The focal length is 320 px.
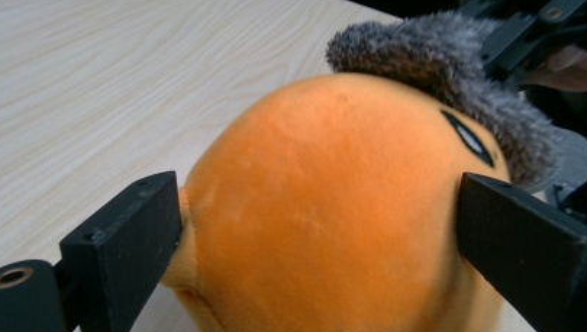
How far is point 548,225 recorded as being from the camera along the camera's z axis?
2.51 inches

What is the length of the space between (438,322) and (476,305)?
15 mm

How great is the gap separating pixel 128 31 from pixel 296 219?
0.976 ft

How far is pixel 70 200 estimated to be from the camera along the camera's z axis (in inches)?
6.71

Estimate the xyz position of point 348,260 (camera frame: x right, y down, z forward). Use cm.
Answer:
(1.5, 2.5, 8.5)

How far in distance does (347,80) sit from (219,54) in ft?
0.734

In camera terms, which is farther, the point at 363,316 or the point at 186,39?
the point at 186,39

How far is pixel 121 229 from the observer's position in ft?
0.203

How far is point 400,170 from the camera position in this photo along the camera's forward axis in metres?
0.090

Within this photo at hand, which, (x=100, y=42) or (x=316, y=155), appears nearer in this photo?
(x=316, y=155)

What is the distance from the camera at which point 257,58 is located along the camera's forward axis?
0.299m

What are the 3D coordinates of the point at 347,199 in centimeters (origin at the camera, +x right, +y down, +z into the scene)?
(1.5, 0.9, 8.7)

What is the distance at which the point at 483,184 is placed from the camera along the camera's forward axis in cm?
8.3

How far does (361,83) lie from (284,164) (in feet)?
0.143

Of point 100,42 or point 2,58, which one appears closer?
point 2,58

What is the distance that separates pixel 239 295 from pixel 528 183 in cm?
12.1

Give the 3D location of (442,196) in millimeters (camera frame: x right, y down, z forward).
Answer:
(43, 9, 92)

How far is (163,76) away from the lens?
0.258m

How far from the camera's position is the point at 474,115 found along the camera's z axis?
0.120 metres

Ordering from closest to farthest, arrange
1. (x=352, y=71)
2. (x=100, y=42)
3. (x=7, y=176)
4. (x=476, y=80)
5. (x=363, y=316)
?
(x=363, y=316), (x=476, y=80), (x=352, y=71), (x=7, y=176), (x=100, y=42)

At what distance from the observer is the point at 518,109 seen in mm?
120

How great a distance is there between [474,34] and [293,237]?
0.339 feet

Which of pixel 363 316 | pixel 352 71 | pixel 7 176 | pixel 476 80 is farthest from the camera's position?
pixel 7 176
